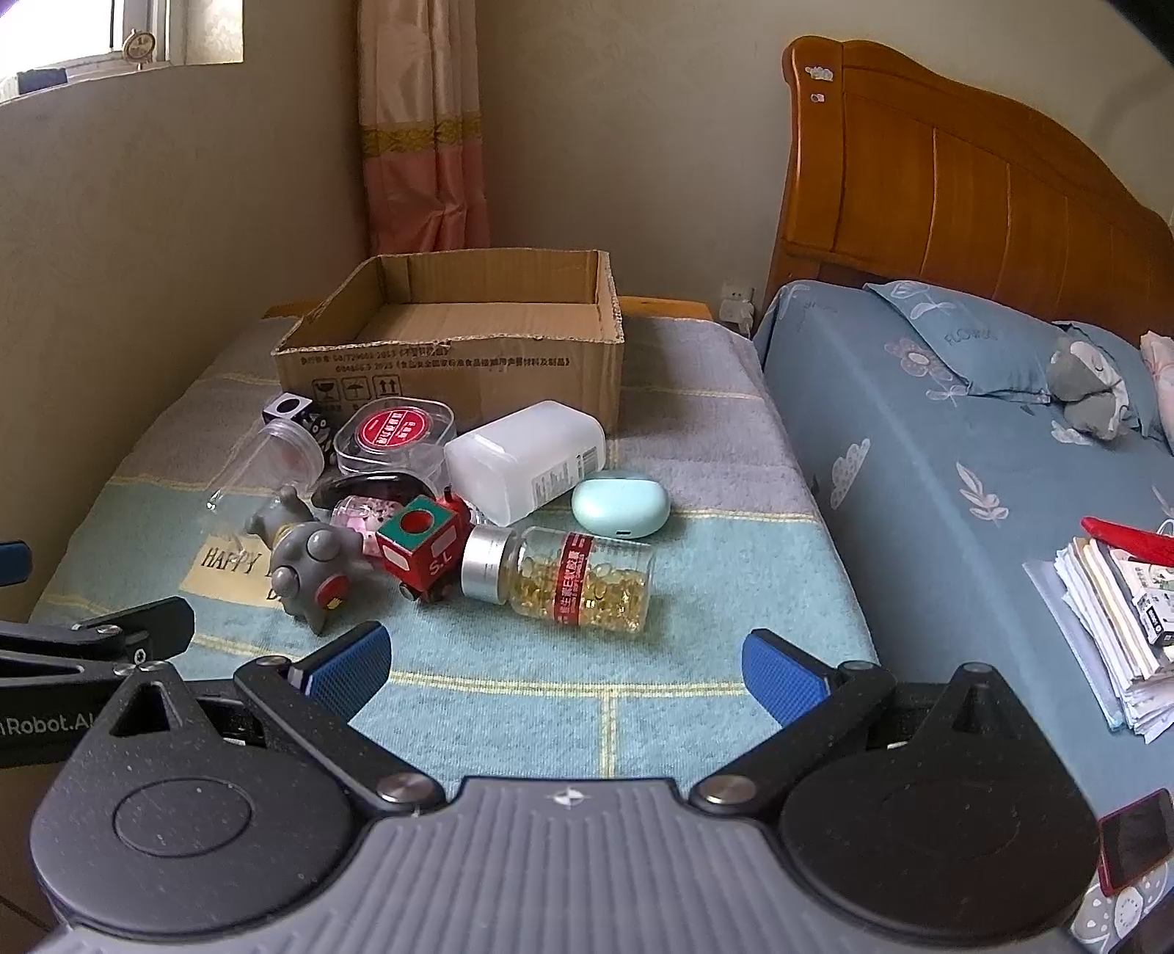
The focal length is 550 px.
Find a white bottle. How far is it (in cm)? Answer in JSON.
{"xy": [525, 459], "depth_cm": 31.4}
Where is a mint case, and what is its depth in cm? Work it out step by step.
Location: (621, 503)
Edges: (571, 498), (670, 512)
Span in the image = √((670 - 571)² + (512 - 498)²) = 100 px
Actual span ≈ 6.0 cm
Depth = focal length × actual span / span in the image = 550 × 6.0 / 100 = 33.0 cm
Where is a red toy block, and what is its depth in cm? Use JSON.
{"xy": [423, 547], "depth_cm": 26.0}
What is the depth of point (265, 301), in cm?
68.3
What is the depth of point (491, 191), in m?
1.172
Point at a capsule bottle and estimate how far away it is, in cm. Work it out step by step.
Location: (573, 580)
Edges: (462, 563), (649, 589)
Span in the image = √((649 - 462)² + (589 - 563)²) = 189 px
Actual span ≈ 9.2 cm
Depth = focal length × actual span / span in the image = 550 × 9.2 / 189 = 26.8 cm
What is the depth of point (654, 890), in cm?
4.1
